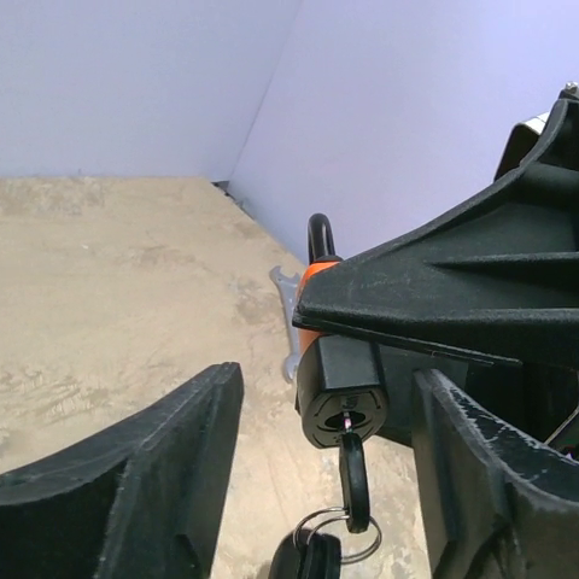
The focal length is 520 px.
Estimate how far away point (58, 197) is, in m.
0.62
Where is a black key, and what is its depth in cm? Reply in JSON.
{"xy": [352, 452], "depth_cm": 13.3}
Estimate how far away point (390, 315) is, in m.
0.13
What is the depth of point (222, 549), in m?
0.38
